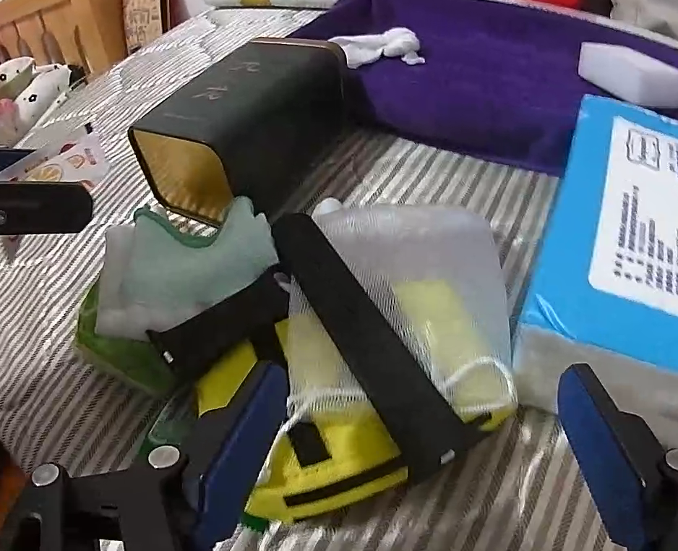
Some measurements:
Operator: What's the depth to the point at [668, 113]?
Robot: About 241 millimeters.
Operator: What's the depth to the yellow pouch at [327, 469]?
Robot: About 135 millimeters.
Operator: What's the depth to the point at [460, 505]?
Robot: About 144 millimeters.
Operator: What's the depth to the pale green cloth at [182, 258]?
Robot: About 186 millimeters.
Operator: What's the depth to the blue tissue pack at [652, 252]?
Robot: About 125 millimeters.
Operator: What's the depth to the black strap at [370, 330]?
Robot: About 158 millimeters.
